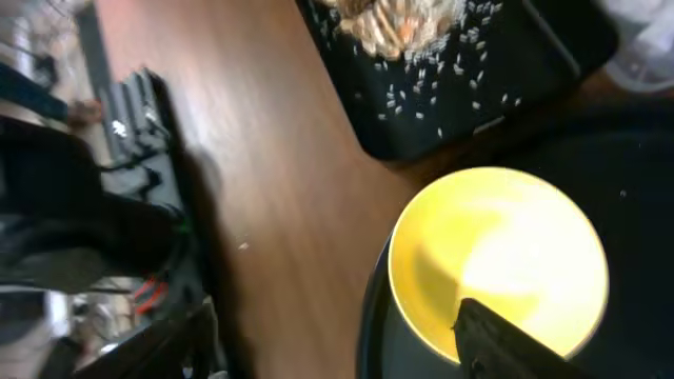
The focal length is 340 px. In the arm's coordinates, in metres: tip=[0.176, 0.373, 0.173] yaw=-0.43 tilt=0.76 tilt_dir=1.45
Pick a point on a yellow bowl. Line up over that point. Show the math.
Yellow bowl: pixel (495, 247)
Spot straight below the gripper: (391, 300)
Offset right in the image ≈ 0.070 m
Offset up in the image ≈ 0.035 m
Image right, in the arm's axes = (cos(yaw), sin(yaw)) = (cos(-0.43), sin(-0.43)) = (0.909, -0.417)
Image up, in the arm's axes = (-sin(yaw), cos(yaw)) = (0.417, 0.909)
Move = offset right · image right + offset up · image up = 0.070 · (0.909, -0.417) + 0.035 · (0.417, 0.909) = (0.078, 0.003) m
New position = tip + move = (0.176, 0.373) + (0.078, 0.003) = (0.254, 0.376) m
Distance to move = √(0.078² + 0.003²) = 0.078 m
Lined up to begin with (within 0.02 m)? 0.078 ≥ 0.02, so no
